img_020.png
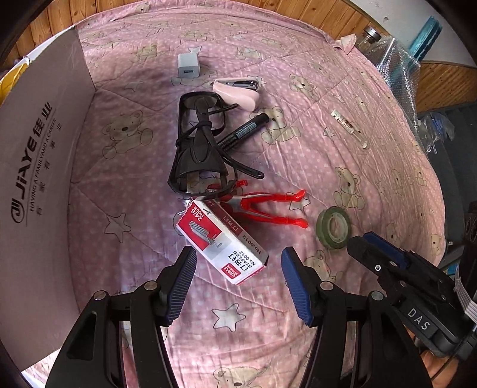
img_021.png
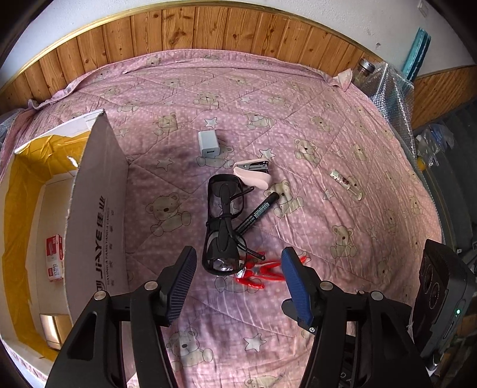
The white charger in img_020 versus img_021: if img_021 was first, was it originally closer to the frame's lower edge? yes
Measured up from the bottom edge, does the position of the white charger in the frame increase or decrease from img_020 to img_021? decrease
